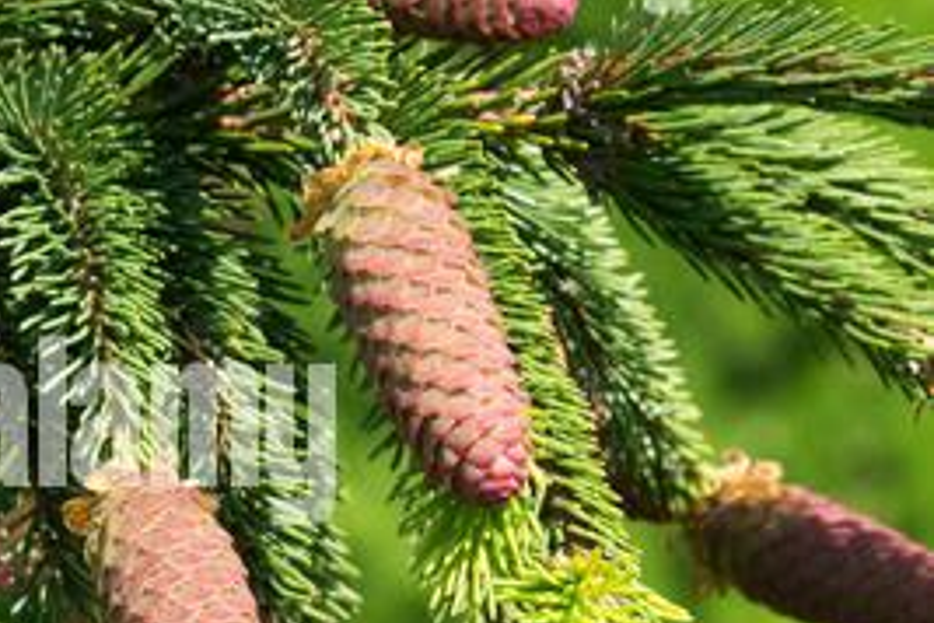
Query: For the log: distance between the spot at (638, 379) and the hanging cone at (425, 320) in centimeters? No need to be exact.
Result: 12 centimeters
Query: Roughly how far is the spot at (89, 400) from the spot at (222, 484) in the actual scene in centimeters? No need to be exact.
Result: 3 centimeters
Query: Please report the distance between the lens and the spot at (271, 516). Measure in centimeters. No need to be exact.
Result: 73 centimeters
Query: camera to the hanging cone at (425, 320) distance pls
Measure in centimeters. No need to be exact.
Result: 67 centimeters
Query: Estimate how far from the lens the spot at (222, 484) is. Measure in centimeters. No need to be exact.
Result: 72 centimeters
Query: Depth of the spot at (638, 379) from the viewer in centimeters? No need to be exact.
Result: 77 centimeters
